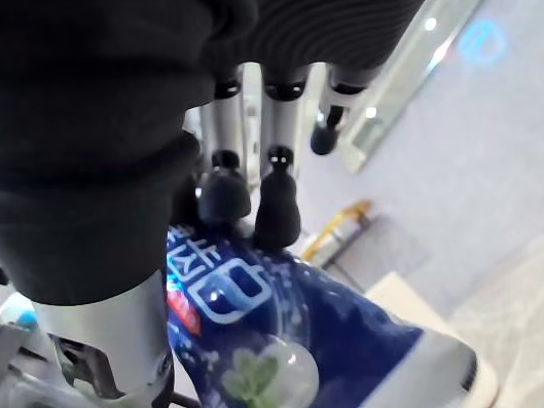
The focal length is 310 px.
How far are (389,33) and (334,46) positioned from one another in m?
0.014

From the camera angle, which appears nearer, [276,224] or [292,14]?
[292,14]

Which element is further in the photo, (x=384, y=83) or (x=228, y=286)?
(x=384, y=83)

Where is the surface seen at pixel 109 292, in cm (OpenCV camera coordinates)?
(-3.4, 1.8, 6.5)

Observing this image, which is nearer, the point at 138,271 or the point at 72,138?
the point at 72,138

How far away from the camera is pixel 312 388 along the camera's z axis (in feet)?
0.291

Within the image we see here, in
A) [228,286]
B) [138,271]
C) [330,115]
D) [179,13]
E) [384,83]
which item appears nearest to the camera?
[179,13]

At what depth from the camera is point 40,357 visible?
5.77 inches

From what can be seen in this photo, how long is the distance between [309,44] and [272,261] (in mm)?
71

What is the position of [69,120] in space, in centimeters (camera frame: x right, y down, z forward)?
(-2.9, -1.2, 4.5)

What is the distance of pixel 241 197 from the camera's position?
0.414 ft

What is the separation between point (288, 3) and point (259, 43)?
0.046 feet

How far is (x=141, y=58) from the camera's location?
4.6cm

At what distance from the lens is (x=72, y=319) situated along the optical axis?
67 mm

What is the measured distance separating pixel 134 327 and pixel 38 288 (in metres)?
0.021

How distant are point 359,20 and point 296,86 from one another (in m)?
0.041

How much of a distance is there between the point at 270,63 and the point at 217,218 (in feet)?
0.205

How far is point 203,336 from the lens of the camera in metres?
0.100

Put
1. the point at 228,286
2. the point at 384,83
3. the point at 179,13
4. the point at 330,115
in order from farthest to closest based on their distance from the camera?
the point at 384,83, the point at 330,115, the point at 228,286, the point at 179,13

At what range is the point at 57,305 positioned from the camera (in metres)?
0.065

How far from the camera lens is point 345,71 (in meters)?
0.097

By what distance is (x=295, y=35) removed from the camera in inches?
2.96

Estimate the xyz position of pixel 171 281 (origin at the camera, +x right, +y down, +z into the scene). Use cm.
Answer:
(-3.5, 2.7, 10.9)
